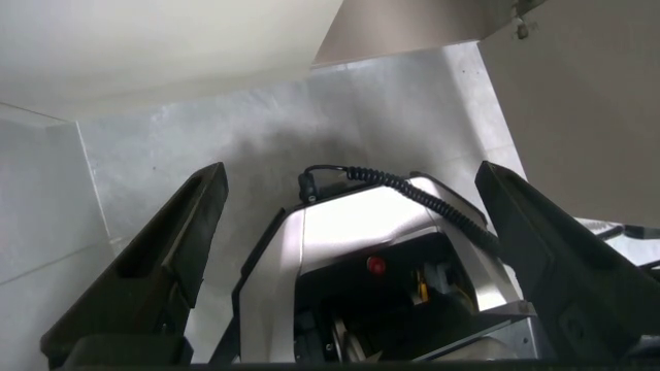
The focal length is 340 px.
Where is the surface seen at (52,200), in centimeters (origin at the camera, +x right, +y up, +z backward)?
(-43.6, -1.4, -52.8)

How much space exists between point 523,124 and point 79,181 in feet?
2.879

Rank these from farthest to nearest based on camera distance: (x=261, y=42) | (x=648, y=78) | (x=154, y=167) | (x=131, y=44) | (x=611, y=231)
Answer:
(x=611, y=231), (x=154, y=167), (x=648, y=78), (x=261, y=42), (x=131, y=44)

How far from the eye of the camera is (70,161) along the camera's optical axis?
1.955ft

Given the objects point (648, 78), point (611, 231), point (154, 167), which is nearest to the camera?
point (648, 78)

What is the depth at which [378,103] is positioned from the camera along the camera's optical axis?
747 millimetres

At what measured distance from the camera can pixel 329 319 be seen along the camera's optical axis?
0.575 m

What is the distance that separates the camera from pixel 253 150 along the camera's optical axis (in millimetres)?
699

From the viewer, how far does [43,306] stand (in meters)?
0.466

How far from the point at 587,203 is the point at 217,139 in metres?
0.734

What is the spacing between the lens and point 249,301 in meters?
0.508

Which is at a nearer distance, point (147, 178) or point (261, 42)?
point (261, 42)

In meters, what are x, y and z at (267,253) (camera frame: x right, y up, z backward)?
(-0.089, -0.092, -0.503)

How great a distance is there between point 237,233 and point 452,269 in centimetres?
43.7

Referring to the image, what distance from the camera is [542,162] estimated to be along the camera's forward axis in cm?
68.9

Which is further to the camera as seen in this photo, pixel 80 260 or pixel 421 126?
pixel 421 126

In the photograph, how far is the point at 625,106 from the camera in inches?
20.48

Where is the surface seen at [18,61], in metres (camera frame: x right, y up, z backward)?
(-0.256, 0.109, -0.276)

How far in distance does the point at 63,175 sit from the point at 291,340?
473 mm

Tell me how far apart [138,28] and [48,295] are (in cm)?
43.1

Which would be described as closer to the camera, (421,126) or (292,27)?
(292,27)

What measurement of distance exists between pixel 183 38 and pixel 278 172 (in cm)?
42.2

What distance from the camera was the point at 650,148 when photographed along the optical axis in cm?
50.6
